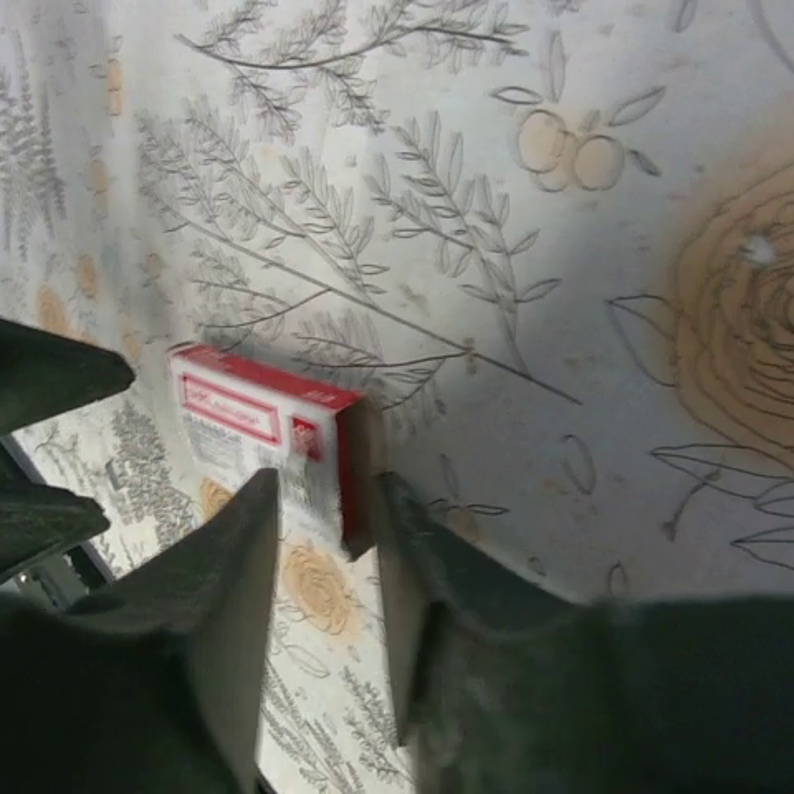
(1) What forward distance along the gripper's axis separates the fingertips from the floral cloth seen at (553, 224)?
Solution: ~0.009 metres
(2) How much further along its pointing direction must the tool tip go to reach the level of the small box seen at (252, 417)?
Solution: ~0.017 metres
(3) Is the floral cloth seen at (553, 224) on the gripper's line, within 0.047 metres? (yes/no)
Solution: no
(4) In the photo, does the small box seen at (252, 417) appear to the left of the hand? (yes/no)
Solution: yes
